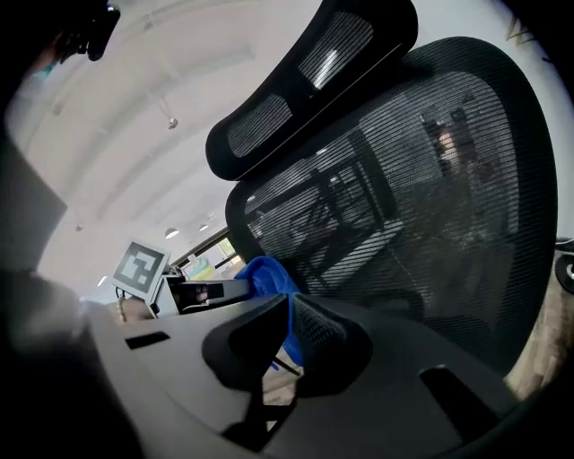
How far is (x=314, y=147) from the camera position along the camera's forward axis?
15.9cm

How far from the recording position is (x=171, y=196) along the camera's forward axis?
388.4 cm

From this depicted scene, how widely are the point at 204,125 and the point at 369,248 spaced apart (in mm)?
4090

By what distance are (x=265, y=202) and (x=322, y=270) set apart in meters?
0.146

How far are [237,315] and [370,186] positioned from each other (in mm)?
169

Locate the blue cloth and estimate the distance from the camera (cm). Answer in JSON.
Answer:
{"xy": [266, 274], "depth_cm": 21.1}

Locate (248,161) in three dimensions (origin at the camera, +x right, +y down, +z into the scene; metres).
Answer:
(-0.070, -0.112, 0.210)

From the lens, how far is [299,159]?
17.6 cm

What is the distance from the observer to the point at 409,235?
0.406 feet

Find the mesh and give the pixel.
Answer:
(421, 197)

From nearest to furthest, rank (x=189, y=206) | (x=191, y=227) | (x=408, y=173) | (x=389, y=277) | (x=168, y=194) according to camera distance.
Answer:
(x=408, y=173), (x=389, y=277), (x=168, y=194), (x=189, y=206), (x=191, y=227)

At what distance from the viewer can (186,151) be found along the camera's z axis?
2.827m

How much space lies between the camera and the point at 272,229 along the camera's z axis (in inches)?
9.40

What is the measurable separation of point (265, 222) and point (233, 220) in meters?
0.096

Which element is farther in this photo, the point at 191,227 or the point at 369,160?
the point at 191,227

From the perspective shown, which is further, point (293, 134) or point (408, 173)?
point (293, 134)

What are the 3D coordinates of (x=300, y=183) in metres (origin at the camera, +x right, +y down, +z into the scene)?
(0.014, -0.064, 0.186)

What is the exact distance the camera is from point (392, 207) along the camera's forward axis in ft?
0.424

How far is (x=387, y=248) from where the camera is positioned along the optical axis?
5.58 inches
